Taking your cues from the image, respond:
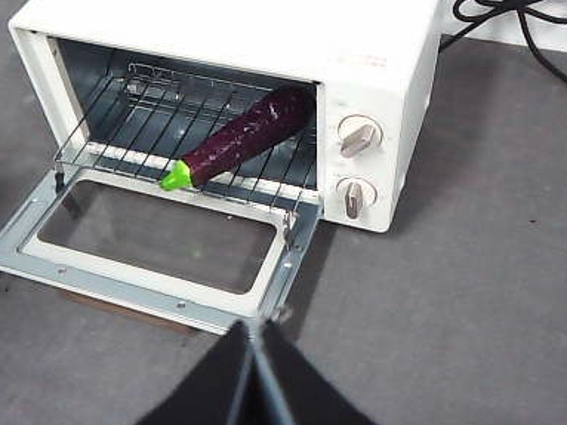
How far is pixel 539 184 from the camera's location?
28.09 inches

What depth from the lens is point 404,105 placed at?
523 millimetres

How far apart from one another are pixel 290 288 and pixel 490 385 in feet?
0.64

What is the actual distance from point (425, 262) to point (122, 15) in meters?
0.37

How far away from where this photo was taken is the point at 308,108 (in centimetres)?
63.1

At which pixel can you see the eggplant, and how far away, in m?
[242,134], 0.611 m

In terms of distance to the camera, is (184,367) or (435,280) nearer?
(184,367)

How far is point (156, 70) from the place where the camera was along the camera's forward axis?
2.515 ft

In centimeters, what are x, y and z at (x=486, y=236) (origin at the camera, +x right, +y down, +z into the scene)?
(20.1, 2.3, 67.2)

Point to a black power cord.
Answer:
(521, 0)

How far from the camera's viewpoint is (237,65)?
542 mm

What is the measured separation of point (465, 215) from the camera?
27.16 inches

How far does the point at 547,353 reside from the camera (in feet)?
1.94

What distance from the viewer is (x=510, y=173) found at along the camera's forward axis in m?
0.72

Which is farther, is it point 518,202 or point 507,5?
point 507,5

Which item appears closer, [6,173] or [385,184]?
[385,184]

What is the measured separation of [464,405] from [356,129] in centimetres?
24.6

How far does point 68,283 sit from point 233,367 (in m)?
0.53

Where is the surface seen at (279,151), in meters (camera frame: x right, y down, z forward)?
(-0.005, -0.065, 0.714)
